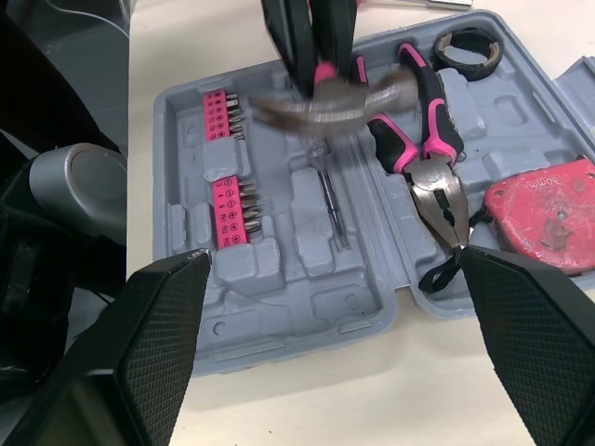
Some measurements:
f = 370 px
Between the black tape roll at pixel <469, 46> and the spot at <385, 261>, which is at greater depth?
the black tape roll at pixel <469, 46>
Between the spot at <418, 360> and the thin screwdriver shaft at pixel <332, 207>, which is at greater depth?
the thin screwdriver shaft at pixel <332, 207>
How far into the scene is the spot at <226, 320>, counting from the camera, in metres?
~0.188 metres
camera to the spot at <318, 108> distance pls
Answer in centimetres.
~15.8 centimetres
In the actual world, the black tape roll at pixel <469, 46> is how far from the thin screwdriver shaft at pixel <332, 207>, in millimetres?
~158 millimetres
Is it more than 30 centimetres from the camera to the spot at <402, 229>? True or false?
false
